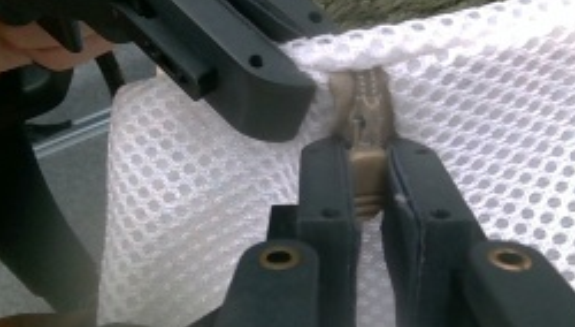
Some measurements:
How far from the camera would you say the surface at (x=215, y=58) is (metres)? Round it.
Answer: 0.10 m
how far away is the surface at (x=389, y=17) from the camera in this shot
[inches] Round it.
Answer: 8 in
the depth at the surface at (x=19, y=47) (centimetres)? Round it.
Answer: 18 cm
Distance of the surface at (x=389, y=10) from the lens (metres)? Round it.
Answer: 0.20 m
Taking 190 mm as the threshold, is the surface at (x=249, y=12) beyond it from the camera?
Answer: No
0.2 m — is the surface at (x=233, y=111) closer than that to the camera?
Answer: Yes
